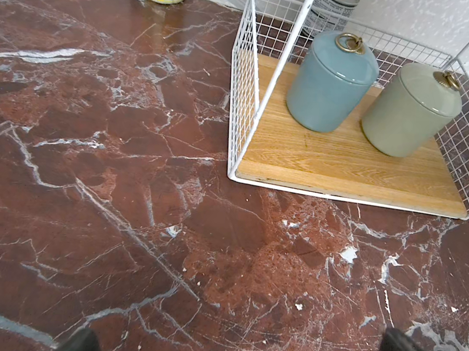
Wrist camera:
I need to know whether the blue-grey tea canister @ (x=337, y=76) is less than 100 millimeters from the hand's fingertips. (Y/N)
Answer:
N.
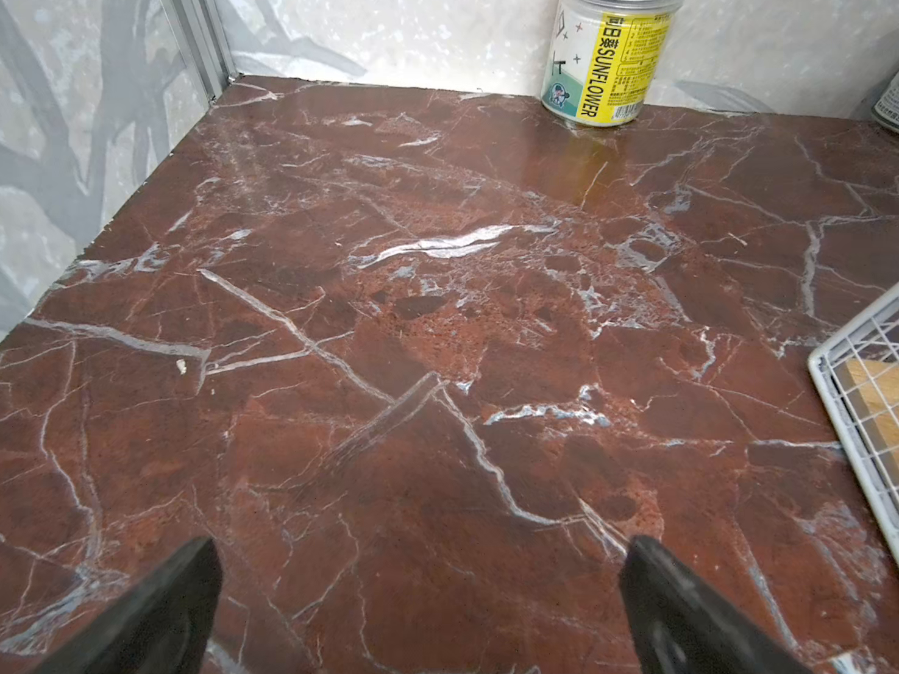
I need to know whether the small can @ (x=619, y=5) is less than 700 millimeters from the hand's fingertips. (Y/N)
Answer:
Y.
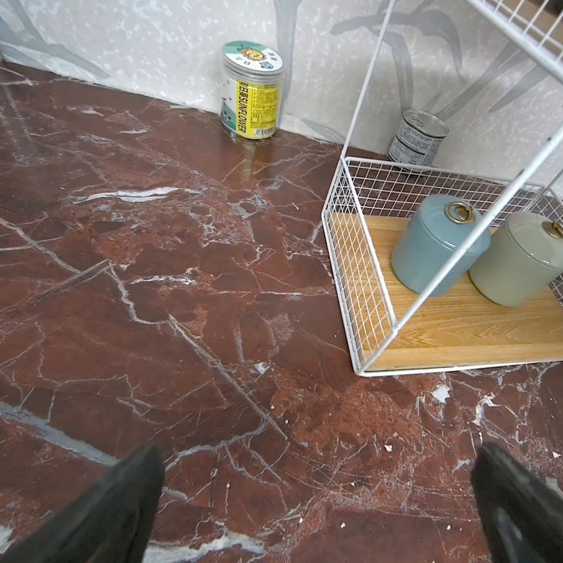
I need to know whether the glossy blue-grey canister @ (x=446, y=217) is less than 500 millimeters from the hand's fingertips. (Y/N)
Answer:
Y.
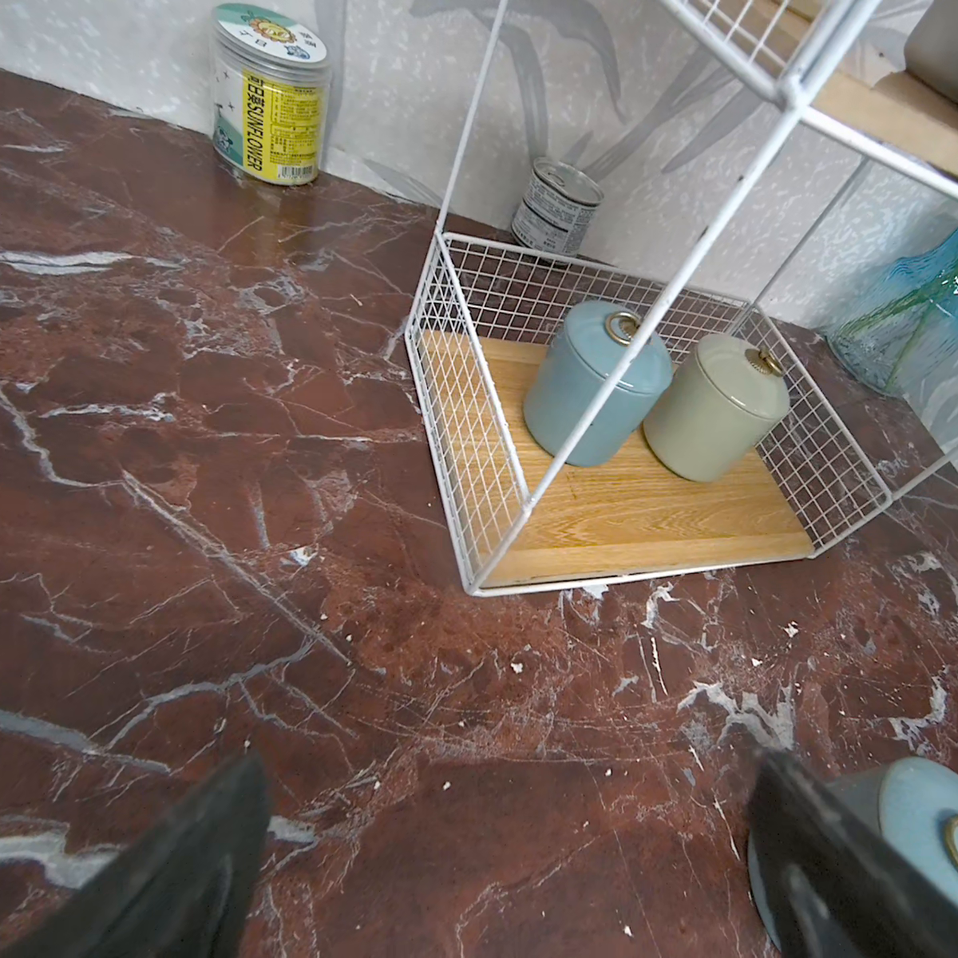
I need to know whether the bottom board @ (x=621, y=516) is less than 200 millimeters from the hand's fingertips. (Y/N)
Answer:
N.
